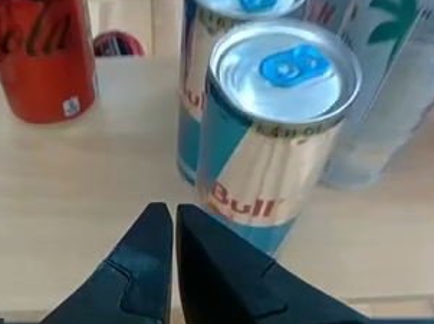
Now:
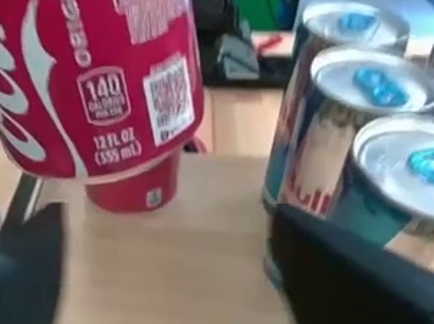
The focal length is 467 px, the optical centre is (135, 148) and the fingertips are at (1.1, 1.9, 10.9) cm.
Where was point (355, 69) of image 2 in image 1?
out of view
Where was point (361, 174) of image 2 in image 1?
[215, 84]
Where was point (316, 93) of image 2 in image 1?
[191, 1]
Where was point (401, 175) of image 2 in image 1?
[252, 81]
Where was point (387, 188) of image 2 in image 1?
[237, 96]
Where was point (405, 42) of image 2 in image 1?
out of view
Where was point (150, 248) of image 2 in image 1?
[70, 156]
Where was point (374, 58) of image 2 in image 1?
out of view
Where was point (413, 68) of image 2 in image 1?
out of view
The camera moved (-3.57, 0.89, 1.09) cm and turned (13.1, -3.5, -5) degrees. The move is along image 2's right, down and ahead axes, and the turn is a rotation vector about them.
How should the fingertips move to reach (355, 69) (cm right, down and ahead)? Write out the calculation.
Same point in image 1: out of view, so can't triangulate
Depth ≈ 19.9 cm
Right of the camera = (x - centre x) · depth / focal length = (355 - 135) · 19.9 / 467 = 9.4 cm
Down from the camera = (y - centre y) · depth / focal length = (69 - 148) · 19.9 / 467 = -3.4 cm
From the fingertips = (right, down, depth) - fingertips = (9.4, -3.4, 19.9) - (1.1, 1.9, 10.9) = (8.3, -5.3, 9.0) cm
If I closed now, would that point be between the fingertips? no
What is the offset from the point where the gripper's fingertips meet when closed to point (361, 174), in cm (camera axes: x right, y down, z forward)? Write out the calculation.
Same point in image 1: (215, 84)
Lens distortion: small
With the camera's turn undone = (215, 84) rotated by (-13.1, 3.5, 5) degrees = (245, 200)
Shift in x = 245 - 361 = -116 px
Pixels from centre = 245 - 135 = 110 px
Depth = (focal length · move right - pixels from centre · move ahead) / shift = (467 · (-3.57) - 110 · 1.09) / (-116) = (-1667.19 - 119.9) / (-116) = -1787.09 / (-116) = 15.4 cm
Right of the camera = (x - centre x) · depth / focal length = (361 - 135) · 15.4 / 467 = 7.5 cm
Down from the camera = (y - centre y) · depth / focal length = (174 - 148) · 15.4 / 467 = 0.9 cm
From the fingertips = (right, down, depth) - fingertips = (7.5, 0.9, 15.4) - (1.1, 1.9, 10.9) = (6.4, -1.0, 4.5) cm
If I closed now, would that point be between the fingertips? no
